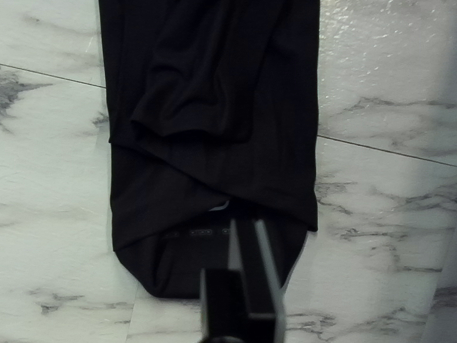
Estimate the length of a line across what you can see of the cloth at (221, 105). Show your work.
Real size ≈ 18.6 cm
Endpoints: (108, 105), (316, 105)
Apparent size = 316 − 108 = 208 px
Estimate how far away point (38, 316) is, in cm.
56.7
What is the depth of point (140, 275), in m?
0.559
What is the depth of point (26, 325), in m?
0.566
